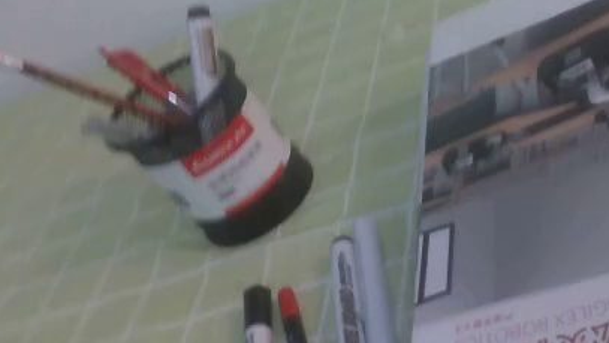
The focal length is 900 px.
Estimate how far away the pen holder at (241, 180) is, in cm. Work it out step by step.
Real span ≈ 8.7 cm
Edge pixels: (186, 122), (272, 227)
Span in the image = √((272 − 186)² + (227 − 122)²) = 136 px
Distance = focal length × real span ÷ span in the image = 900 × 8.7 ÷ 136 = 57.6 cm
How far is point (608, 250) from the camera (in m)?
0.35
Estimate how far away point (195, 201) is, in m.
0.54
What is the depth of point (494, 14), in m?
0.52
